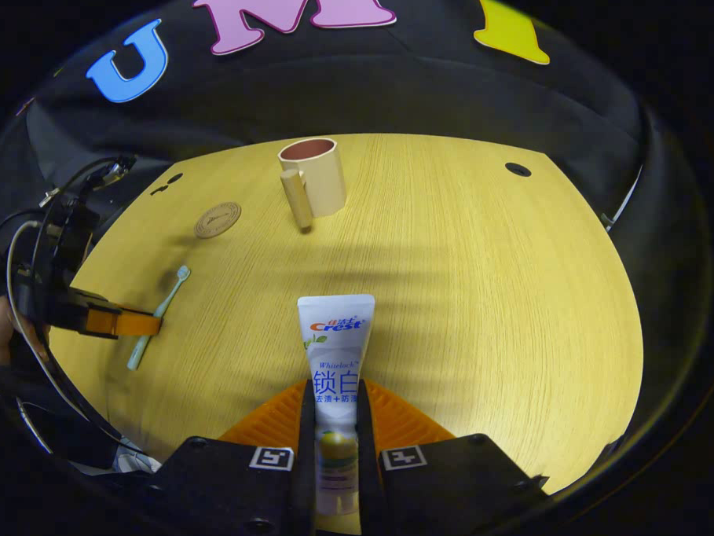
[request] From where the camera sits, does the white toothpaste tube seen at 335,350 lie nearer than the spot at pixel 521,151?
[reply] yes
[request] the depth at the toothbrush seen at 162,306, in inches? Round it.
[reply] 10
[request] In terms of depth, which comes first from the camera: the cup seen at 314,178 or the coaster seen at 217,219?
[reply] cup
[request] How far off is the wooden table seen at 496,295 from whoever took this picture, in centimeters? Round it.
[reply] 24
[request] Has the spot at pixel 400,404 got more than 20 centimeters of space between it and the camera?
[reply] no
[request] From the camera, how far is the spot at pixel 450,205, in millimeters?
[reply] 338
